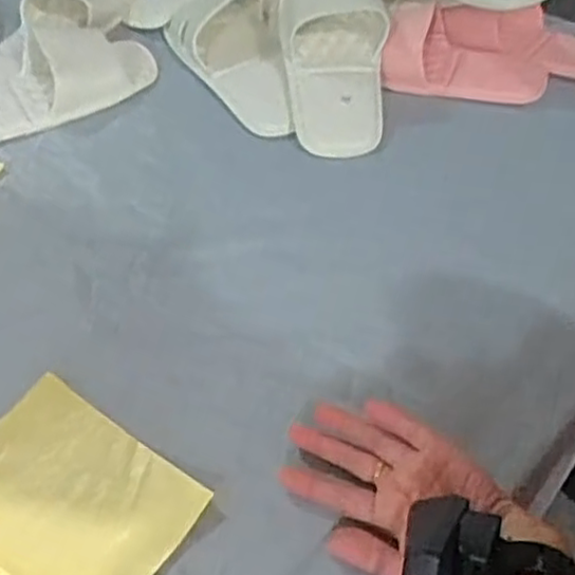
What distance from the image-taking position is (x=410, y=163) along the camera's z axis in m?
0.67

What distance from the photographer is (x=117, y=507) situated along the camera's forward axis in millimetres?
451

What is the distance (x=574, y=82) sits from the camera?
29.15 inches

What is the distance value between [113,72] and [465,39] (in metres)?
0.38

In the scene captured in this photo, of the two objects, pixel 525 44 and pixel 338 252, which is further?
pixel 525 44

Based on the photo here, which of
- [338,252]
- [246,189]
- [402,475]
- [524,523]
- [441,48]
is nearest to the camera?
[524,523]

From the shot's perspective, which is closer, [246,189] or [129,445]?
[129,445]

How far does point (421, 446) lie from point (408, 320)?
0.452 feet

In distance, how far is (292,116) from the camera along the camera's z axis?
0.71 m

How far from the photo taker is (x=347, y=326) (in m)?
0.54

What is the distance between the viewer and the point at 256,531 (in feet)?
1.45

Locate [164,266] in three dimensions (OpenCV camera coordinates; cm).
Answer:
(-10.0, -1.7, 58.8)

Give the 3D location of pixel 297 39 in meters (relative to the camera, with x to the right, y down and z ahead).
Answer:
(0.010, -0.253, 0.741)

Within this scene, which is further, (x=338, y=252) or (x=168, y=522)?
(x=338, y=252)

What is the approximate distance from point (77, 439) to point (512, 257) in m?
0.36

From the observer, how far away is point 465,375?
519 millimetres

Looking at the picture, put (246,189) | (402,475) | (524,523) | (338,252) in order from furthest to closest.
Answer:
(246,189) → (338,252) → (402,475) → (524,523)

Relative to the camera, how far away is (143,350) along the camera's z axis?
0.55m

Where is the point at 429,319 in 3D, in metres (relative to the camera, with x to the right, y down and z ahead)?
(0.108, 0.024, 0.554)

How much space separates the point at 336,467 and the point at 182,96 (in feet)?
1.53

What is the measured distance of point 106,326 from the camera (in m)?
0.57

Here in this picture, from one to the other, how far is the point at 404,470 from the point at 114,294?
0.28 meters

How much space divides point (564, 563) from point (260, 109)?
1.672 ft
